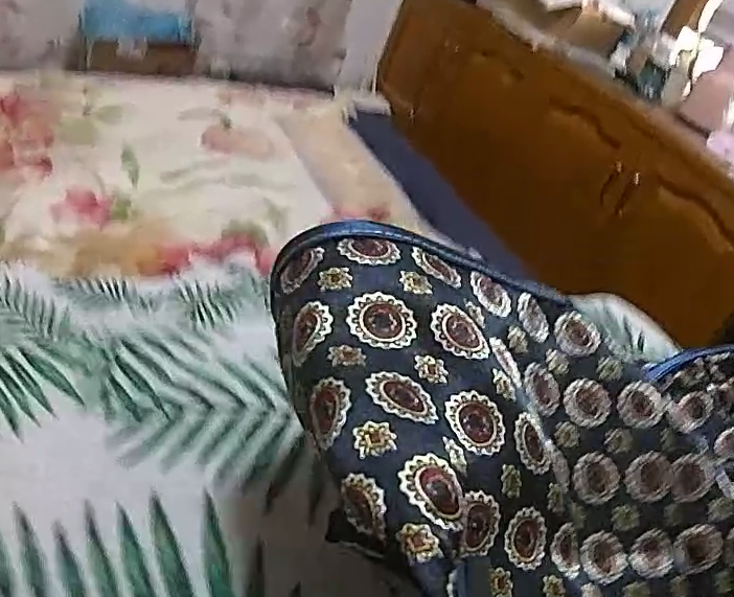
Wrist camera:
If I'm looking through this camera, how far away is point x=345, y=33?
Around 205.0 cm.

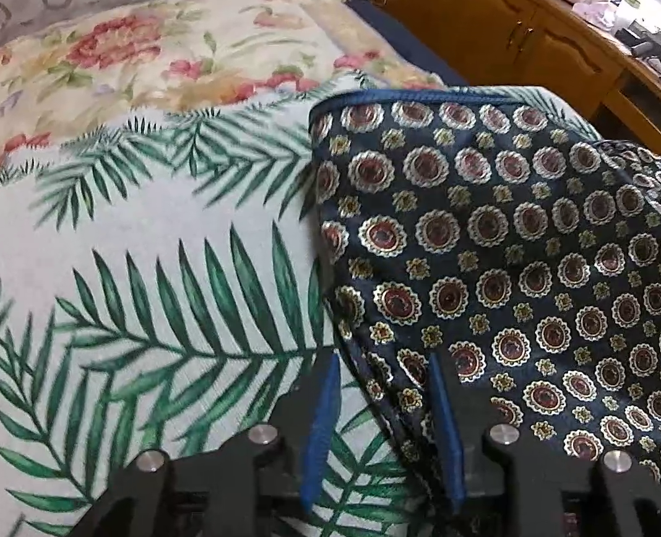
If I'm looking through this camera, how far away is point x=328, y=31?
Around 86.9 cm.

